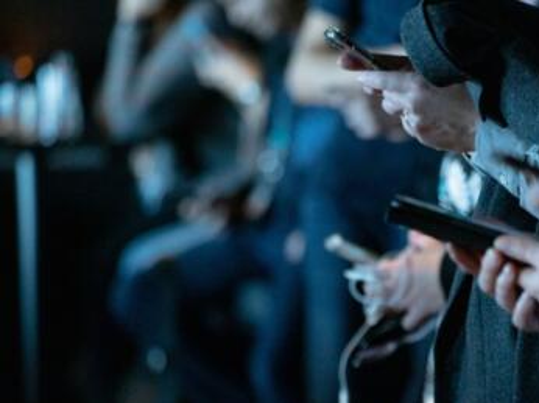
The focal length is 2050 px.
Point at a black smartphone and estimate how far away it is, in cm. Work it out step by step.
Position in the image: (444, 223)
Opposite edges: (388, 209), (514, 232)
Size in the image = sqrt((514 - 388)^2 + (232 - 209)^2) = 128 px
Actual size: about 12.0 cm
Distance from the camera = focal length * actual size / size in the image = 2050 * 12.0 / 128 = 192.2 cm
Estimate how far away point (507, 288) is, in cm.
190.7
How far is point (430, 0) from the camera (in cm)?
200.4
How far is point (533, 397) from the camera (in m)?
2.09
